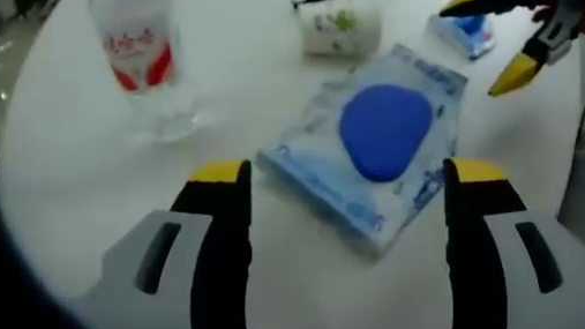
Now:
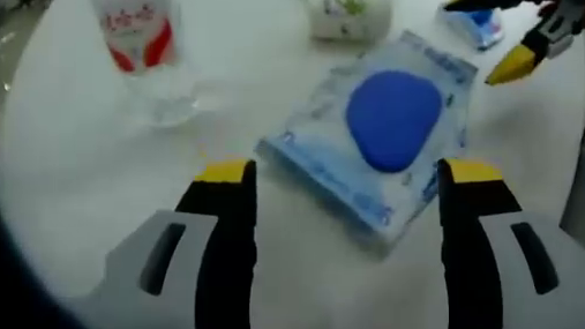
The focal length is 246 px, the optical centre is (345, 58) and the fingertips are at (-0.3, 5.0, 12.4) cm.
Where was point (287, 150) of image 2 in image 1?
[284, 163]
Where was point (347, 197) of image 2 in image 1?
[341, 206]
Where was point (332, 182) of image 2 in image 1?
[326, 192]
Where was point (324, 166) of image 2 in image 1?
[319, 178]
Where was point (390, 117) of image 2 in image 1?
[381, 129]
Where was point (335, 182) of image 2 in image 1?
[329, 192]
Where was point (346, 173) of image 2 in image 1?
[340, 184]
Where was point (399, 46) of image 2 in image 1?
[390, 60]
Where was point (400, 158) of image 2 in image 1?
[392, 168]
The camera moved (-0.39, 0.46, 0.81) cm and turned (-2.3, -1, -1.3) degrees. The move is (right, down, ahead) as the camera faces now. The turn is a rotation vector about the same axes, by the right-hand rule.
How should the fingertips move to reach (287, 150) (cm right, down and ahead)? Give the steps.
In image 1: (284, 163)
Lens distortion: small
Corrected for the turn = (284, 163) rotated by (2.3, 1, 1.3) degrees = (287, 150)
Shift in x = 287 − 287 = 0 px, too small to triangulate
Estimated depth ≈ 14.2 cm
Right of the camera ≈ -3.6 cm
Down from the camera ≈ 5.7 cm
From the fingertips = (right, down, depth) − fingertips = (-3.6, 5.7, 14.2) − (-0.3, 5.0, 12.4) = (-3.3, 0.7, 1.8) cm
Is that point where the fingertips would close? no
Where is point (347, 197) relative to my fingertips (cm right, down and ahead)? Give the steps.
In image 1: (341, 206)
Lens distortion: too large to triangulate
Estimated depth ≈ 13.1 cm
Right of the camera ≈ 0.1 cm
Down from the camera ≈ 8.4 cm
From the fingertips = (right, down, depth) − fingertips = (0.1, 8.4, 13.1) − (-0.3, 5.0, 12.4) = (0.4, 3.4, 0.7) cm
Is that point where the fingertips would close? no
